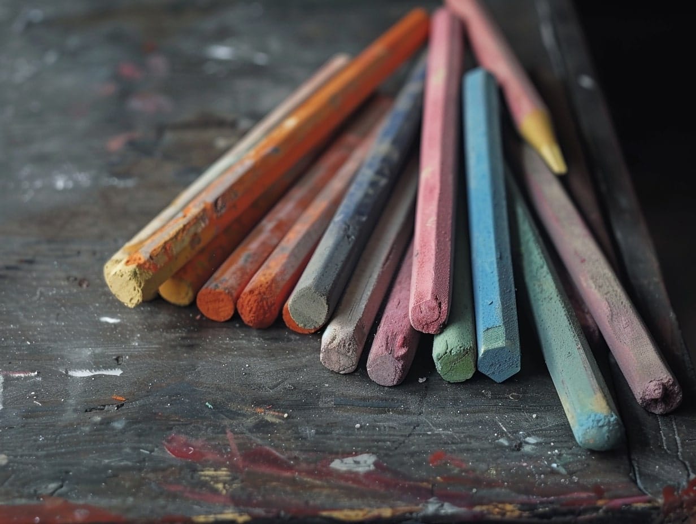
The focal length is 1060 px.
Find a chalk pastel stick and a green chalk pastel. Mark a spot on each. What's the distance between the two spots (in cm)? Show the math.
Chalk pastel stick: at (264, 165), depth ≈ 26.2 cm
Green chalk pastel: at (561, 338), depth ≈ 22.5 cm
Offset in the image plane ≈ 7.7 cm
Depth offset = 26.2 - 22.5 = 3.7 cm
Distance = √(offset in the image plane² + depth offset²) = √(7.7² + 3.7²) = 8.5 cm
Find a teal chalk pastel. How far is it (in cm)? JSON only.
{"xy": [490, 230], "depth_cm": 24.2}
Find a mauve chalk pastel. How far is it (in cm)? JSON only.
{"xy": [601, 290], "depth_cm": 23.4}
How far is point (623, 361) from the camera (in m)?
0.223
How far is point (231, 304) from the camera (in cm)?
23.9
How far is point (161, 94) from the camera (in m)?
0.330
